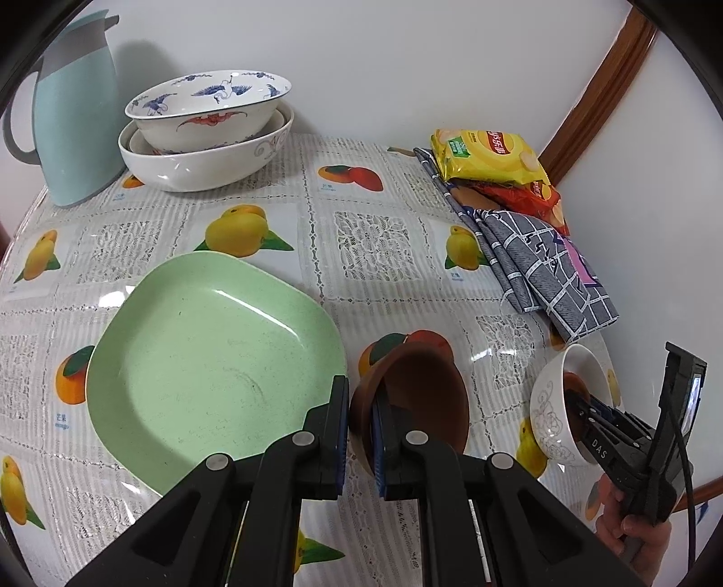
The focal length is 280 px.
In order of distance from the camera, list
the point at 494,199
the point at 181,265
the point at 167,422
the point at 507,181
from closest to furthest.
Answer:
the point at 167,422, the point at 181,265, the point at 507,181, the point at 494,199

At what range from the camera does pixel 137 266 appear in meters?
0.176

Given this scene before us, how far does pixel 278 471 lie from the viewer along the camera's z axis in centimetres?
6.1

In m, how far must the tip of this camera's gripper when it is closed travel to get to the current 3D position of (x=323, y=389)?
0.037

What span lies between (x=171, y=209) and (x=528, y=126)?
0.644 m

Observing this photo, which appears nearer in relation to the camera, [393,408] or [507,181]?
[393,408]

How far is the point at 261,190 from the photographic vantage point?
0.255 m

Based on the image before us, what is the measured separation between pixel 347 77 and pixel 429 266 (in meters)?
0.303

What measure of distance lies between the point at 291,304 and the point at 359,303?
0.072 metres

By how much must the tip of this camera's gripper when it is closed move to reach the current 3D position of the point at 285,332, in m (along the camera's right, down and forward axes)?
(-0.045, -0.024, 0.042)

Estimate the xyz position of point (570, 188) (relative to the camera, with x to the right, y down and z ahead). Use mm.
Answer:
(500, -297, 457)

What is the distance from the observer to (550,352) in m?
0.269

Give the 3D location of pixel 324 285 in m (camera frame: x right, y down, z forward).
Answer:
(-0.026, -0.023, 0.221)

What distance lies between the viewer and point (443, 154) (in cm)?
34.1

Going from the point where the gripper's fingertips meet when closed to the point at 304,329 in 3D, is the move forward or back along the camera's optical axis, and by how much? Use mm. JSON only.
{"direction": "forward", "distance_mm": 39}

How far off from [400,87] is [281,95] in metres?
0.240

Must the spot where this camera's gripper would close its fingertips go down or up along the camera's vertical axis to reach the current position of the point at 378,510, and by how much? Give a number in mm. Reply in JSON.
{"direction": "down", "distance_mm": 95}

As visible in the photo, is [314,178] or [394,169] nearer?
[314,178]

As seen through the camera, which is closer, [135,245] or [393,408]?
[393,408]

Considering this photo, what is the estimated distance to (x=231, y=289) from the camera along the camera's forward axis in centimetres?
16.8

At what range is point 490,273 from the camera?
306 mm

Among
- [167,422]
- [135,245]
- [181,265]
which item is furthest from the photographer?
[135,245]

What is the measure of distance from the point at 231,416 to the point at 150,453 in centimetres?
5.9

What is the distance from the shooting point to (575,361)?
21.5 cm

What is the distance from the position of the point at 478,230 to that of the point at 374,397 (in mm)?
296

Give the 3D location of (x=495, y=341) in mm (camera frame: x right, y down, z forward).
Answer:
(137, 27, 249)

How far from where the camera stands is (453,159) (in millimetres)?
328
